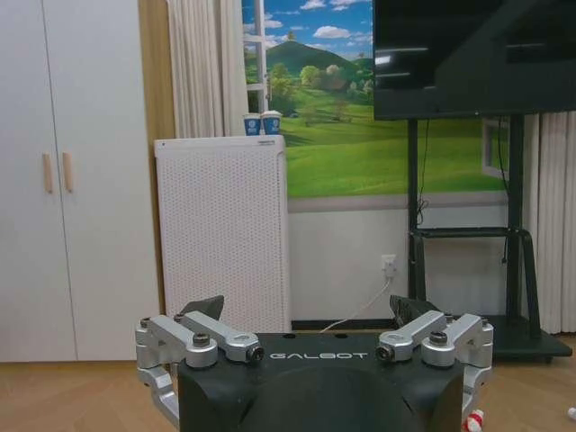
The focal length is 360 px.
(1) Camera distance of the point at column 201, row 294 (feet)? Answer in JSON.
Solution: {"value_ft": 5.1}
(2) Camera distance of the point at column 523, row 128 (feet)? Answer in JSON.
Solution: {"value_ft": 5.7}
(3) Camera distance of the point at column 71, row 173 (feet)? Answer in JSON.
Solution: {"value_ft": 4.9}
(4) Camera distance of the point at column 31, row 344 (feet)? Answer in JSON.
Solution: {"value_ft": 5.3}
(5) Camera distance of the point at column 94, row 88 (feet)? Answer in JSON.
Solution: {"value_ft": 4.8}
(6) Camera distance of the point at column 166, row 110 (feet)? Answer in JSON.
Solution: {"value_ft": 5.7}
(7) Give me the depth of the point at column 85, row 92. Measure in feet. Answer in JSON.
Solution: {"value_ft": 4.8}
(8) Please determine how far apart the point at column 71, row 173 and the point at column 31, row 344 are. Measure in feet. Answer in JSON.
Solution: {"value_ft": 2.7}
